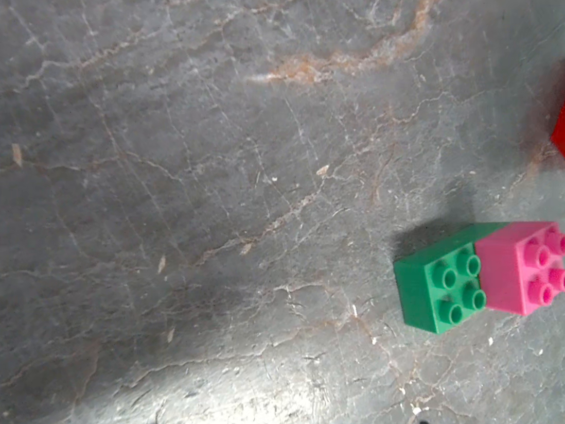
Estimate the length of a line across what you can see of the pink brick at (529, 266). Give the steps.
Physical size ≈ 3.7 cm
Edge pixels: (480, 274), (562, 262)
Size in pixels = √((562 - 480)² + (274 - 262)²) = 83 px
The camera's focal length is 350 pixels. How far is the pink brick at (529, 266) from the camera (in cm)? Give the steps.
Distance from the camera = focal length · physical size / size in pixels = 350 · 3.7 / 83 = 15.6 cm
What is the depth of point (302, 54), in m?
0.14
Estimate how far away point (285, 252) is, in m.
0.14
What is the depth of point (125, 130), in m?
0.12
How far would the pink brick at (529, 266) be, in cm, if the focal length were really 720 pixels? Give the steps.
Distance from the camera = focal length · physical size / size in pixels = 720 · 3.7 / 83 = 32.1 cm
